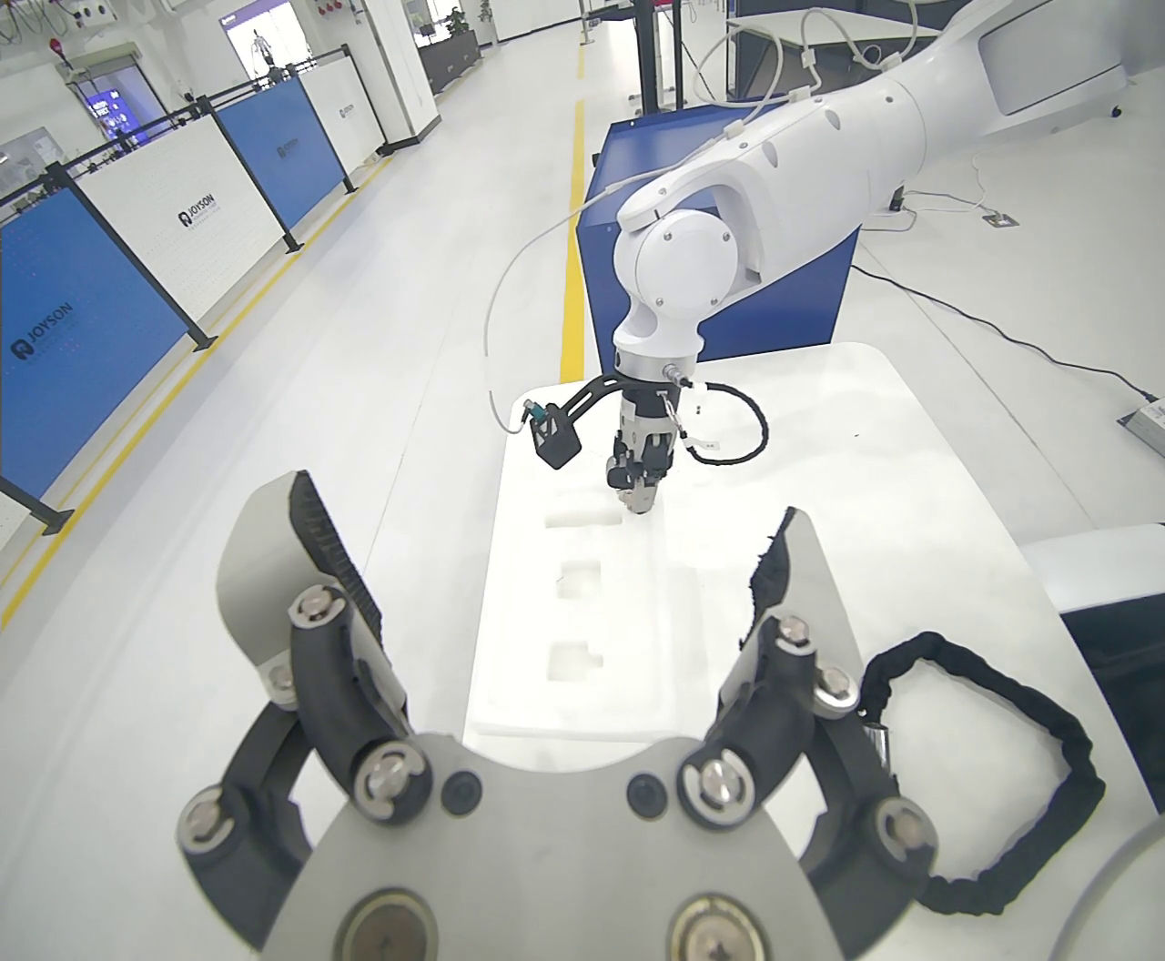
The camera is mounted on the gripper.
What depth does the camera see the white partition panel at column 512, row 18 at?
roughly 574.0 cm

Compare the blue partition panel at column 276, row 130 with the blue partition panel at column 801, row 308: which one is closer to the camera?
the blue partition panel at column 801, row 308

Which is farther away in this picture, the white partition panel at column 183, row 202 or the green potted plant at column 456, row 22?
the green potted plant

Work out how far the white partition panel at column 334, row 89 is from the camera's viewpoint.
roughly 426.8 cm

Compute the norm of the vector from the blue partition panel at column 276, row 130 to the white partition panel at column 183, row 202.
roughly 140.1 cm

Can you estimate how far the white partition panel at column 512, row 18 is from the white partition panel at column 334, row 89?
roughly 336.6 cm

